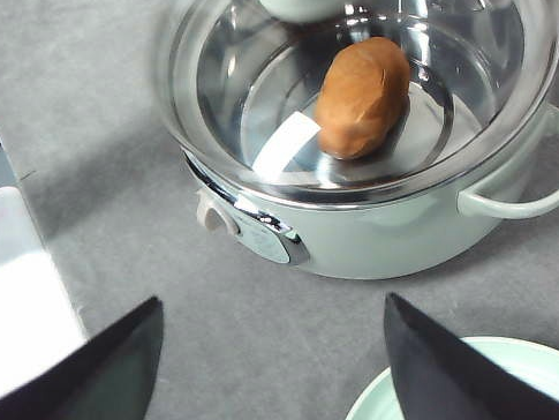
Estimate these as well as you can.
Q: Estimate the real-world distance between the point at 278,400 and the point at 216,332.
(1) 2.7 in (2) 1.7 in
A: (1) 2.7 in
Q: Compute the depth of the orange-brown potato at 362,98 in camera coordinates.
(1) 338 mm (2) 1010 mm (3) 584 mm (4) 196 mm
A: (1) 338 mm
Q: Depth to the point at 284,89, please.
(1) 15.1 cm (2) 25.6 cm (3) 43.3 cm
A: (3) 43.3 cm
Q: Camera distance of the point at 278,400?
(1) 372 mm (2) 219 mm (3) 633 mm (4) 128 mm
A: (1) 372 mm
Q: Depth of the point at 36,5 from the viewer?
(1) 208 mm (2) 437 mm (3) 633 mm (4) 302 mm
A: (3) 633 mm
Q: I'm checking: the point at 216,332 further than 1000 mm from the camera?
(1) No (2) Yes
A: (1) No
